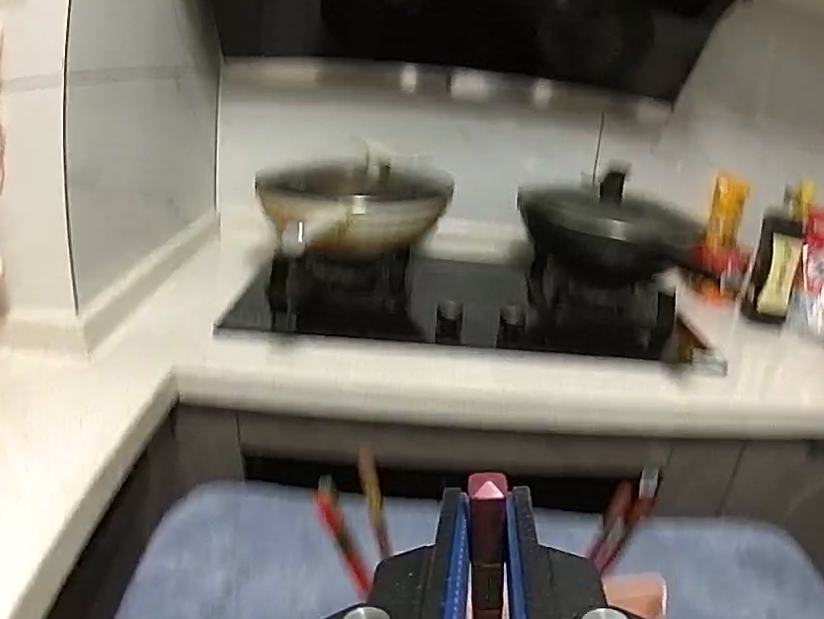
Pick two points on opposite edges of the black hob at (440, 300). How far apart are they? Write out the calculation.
True span ≈ 71.7 cm
Edge pixels: (247, 288), (680, 316)
Span in pixels = √((680 - 247)² + (316 - 288)²) = 434 px
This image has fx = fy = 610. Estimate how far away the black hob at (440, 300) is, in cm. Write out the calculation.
Depth = focal length · true span / span in pixels = 610 · 71.7 / 434 = 100.8 cm
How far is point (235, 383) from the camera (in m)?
0.706
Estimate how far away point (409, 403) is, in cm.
73.7
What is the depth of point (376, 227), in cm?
84.8
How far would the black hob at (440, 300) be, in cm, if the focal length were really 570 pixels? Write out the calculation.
Depth = focal length · true span / span in pixels = 570 · 71.7 / 434 = 94.2 cm
